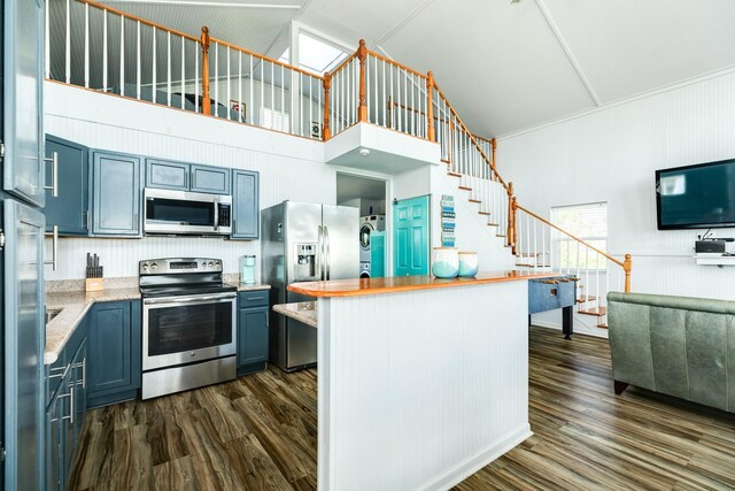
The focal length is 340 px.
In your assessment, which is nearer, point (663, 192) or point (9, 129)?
point (9, 129)

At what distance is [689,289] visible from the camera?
14.0ft

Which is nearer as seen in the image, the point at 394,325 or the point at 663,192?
the point at 394,325

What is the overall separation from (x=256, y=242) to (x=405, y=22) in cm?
385

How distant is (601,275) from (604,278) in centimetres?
7

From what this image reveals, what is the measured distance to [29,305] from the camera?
3.50 ft

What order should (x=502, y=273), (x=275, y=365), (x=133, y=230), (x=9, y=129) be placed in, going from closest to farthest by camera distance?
(x=9, y=129), (x=502, y=273), (x=133, y=230), (x=275, y=365)

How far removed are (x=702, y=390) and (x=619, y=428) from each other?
0.72m

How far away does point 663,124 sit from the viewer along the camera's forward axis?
459 cm

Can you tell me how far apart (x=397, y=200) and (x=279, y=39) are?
10.7 feet

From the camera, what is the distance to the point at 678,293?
433 cm

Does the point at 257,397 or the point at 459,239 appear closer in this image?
the point at 257,397

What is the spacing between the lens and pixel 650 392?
3.09 m

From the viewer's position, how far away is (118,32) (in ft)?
15.6

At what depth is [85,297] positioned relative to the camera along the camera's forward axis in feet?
9.16

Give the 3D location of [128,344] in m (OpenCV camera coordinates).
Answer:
(-2.00, 0.82, 2.84)

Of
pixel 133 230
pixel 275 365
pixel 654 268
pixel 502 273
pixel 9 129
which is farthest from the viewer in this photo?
pixel 654 268

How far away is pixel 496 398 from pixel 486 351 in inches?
13.2

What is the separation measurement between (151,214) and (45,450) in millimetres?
2388

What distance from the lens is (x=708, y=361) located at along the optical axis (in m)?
2.48

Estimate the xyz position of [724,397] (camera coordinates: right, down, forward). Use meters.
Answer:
(2.56, 1.09, 2.44)

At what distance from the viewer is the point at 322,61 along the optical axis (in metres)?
6.33

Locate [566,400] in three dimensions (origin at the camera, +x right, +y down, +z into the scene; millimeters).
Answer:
(1712, 1332, 2926)
